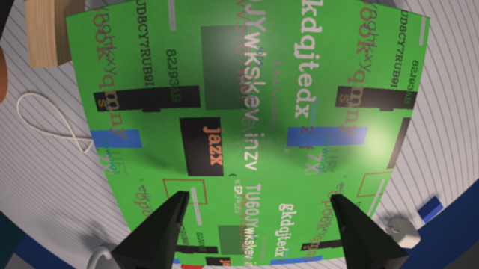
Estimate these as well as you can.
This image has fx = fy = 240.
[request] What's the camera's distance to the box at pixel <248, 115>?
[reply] 144 millimeters.
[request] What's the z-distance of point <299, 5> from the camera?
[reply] 112 millimeters.
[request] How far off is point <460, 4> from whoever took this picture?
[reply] 127 millimeters.
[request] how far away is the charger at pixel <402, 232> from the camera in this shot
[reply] 230 millimeters.
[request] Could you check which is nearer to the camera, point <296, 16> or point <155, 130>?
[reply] Point <296, 16>.
